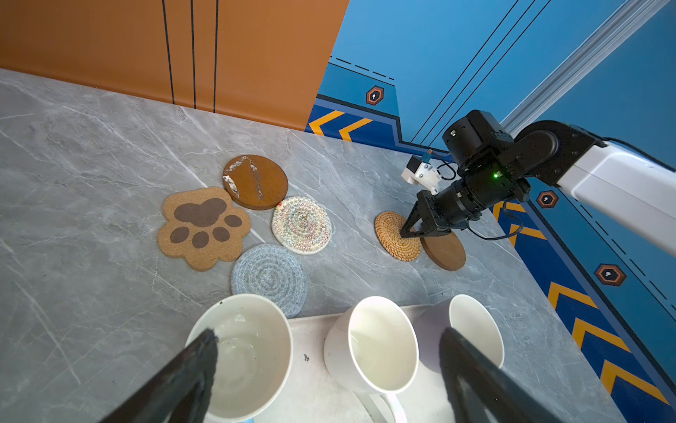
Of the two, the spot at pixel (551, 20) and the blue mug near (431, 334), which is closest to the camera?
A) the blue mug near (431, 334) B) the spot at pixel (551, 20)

A)

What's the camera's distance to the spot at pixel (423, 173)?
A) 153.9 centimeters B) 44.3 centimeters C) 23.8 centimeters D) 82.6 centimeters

B)

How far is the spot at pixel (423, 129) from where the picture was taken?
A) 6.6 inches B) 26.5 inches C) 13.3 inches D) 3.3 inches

B)

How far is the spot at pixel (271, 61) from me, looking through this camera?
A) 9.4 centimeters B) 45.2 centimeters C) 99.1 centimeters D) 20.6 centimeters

B)

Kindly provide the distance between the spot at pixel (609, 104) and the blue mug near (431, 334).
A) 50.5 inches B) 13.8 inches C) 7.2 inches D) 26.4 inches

D)

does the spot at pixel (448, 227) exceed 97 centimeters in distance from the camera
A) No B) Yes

A)

